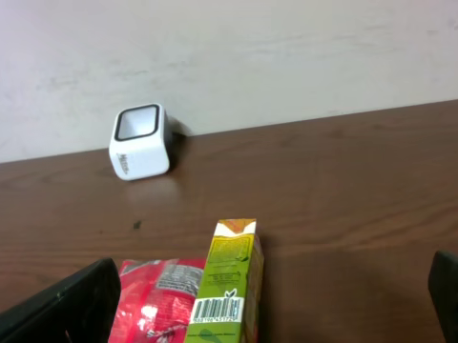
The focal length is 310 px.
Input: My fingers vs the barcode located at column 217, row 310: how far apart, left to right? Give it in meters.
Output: Left: 0.036 metres.
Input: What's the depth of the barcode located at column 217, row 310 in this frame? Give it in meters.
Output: 0.215 metres.
